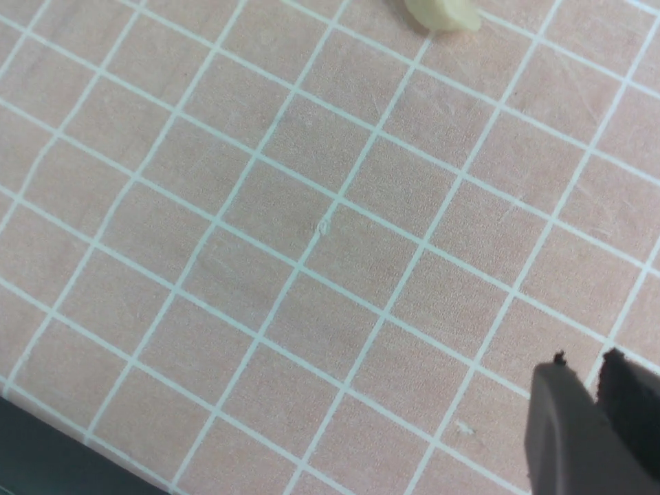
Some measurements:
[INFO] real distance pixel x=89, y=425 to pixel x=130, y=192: 0.119 m
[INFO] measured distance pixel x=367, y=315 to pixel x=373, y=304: 0.006 m
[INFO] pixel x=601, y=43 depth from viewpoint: 0.318 m
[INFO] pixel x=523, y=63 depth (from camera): 0.319 m
